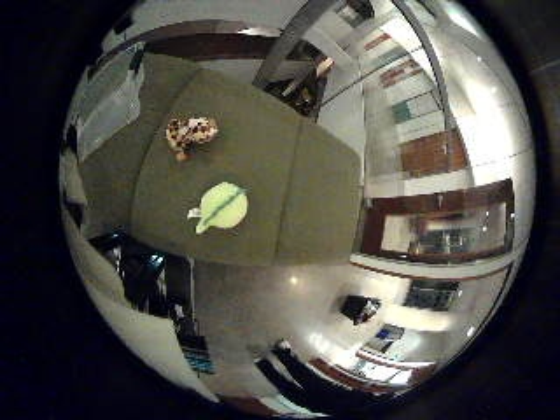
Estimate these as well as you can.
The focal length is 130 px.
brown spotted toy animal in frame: Yes
